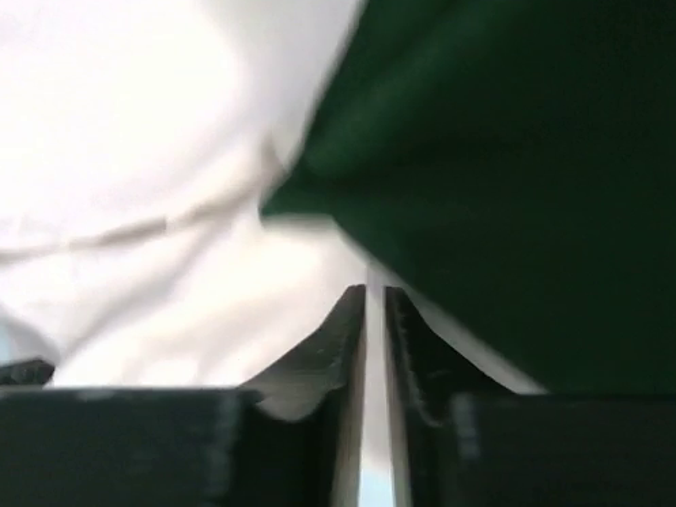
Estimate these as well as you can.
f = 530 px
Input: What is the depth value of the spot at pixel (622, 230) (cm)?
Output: ~13.8 centimeters
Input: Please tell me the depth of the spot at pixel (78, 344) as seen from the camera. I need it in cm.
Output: ~28.3 centimeters
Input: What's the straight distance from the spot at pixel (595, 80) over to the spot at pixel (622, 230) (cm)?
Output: ~4.0 centimeters
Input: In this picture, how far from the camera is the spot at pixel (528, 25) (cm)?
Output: ~12.5 centimeters
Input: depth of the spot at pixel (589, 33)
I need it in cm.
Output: ~12.2 centimeters
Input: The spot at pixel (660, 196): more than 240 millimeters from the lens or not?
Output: no
